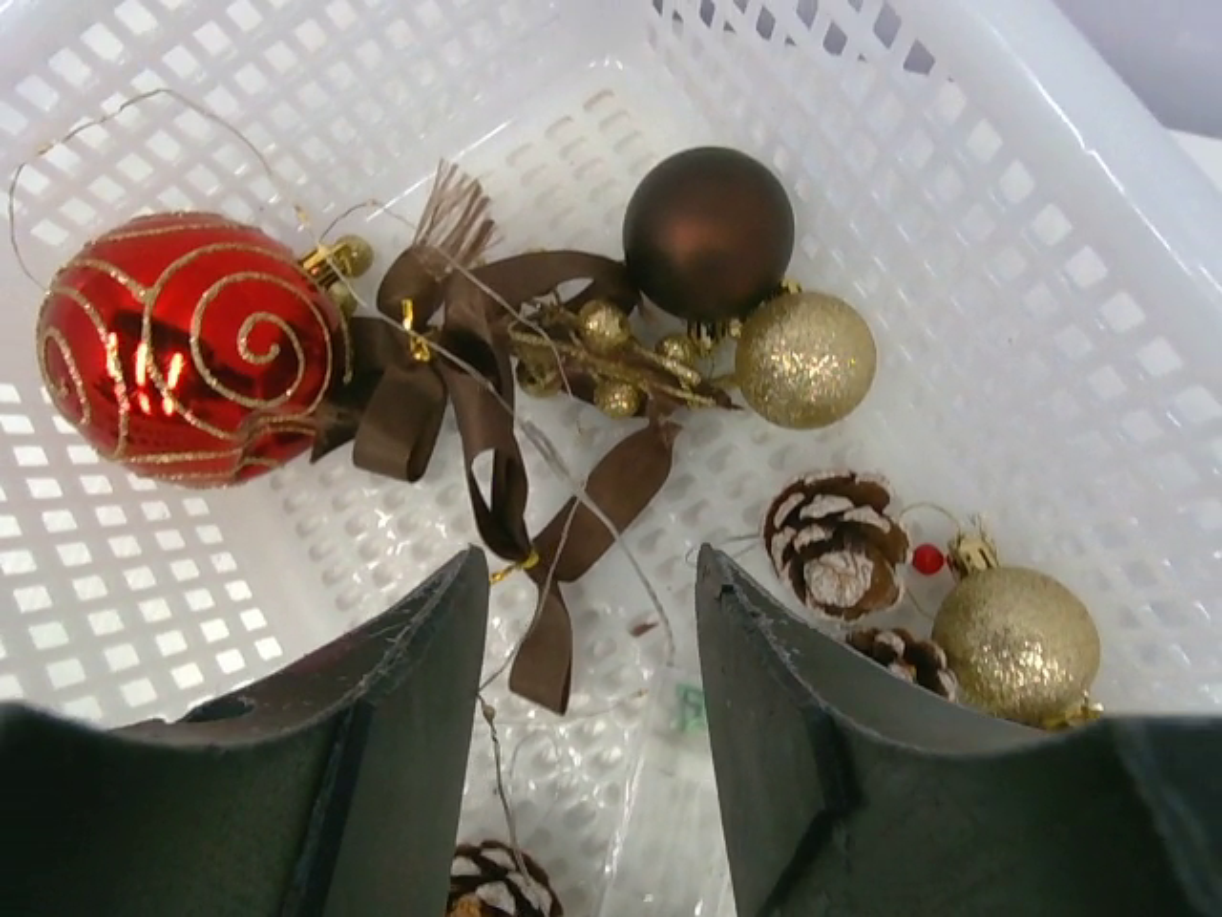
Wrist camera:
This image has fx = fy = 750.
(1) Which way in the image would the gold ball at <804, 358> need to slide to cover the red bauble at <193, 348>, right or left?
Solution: Left
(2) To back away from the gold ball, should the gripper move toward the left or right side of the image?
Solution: Left
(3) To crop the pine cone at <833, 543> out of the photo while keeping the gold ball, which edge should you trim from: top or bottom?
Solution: Bottom
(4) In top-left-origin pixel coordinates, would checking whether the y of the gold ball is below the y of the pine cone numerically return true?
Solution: Yes
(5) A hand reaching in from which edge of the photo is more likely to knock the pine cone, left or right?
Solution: Right
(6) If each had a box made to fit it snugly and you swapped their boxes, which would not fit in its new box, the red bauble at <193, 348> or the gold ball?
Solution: The red bauble
